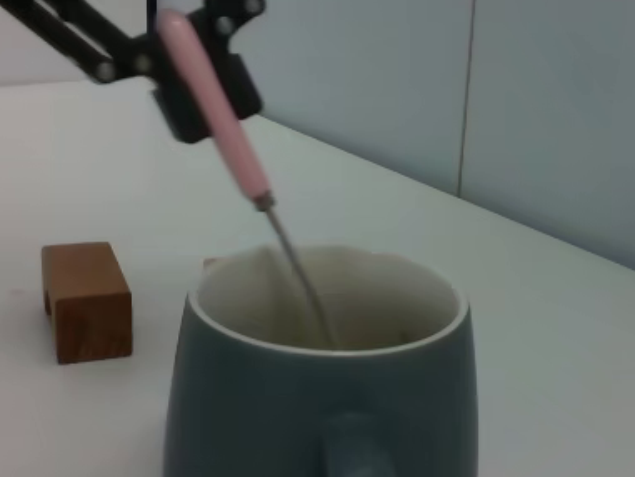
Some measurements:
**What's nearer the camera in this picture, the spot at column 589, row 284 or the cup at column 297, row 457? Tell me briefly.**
The cup at column 297, row 457 is closest.

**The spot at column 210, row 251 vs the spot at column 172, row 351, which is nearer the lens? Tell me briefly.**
It looks like the spot at column 172, row 351 is nearer.

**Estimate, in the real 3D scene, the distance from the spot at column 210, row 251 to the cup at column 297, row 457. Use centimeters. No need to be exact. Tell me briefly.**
Approximately 30 centimetres.

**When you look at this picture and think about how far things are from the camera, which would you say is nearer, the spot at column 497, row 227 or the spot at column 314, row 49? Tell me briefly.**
That would be the spot at column 497, row 227.

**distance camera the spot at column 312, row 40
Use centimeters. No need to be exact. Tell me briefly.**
The camera is 76 centimetres from the spot at column 312, row 40.

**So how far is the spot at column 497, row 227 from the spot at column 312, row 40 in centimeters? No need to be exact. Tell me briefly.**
Around 24 centimetres, point to point.

